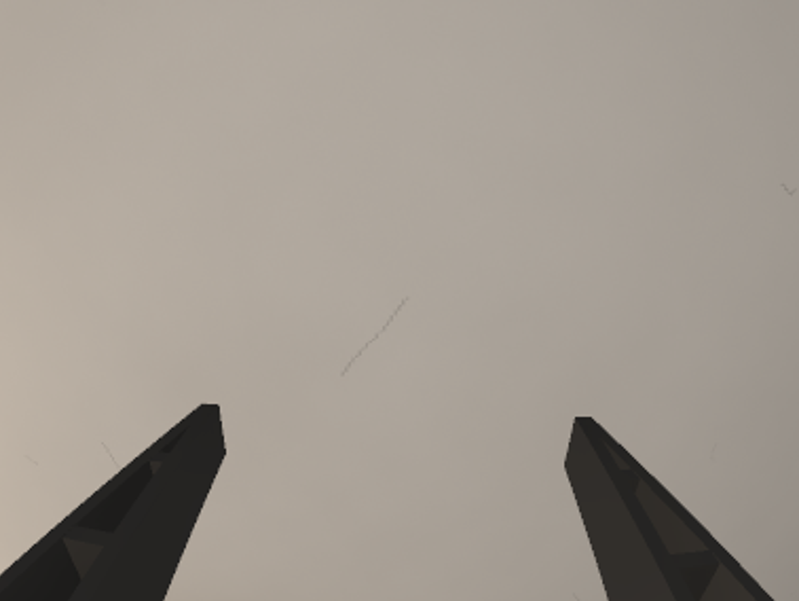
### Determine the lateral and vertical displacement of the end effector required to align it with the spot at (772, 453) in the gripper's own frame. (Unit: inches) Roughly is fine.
right 5, down 1

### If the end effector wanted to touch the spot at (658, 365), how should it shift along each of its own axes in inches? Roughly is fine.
right 3, up 0, forward 1

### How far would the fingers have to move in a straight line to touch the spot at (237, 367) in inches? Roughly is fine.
2

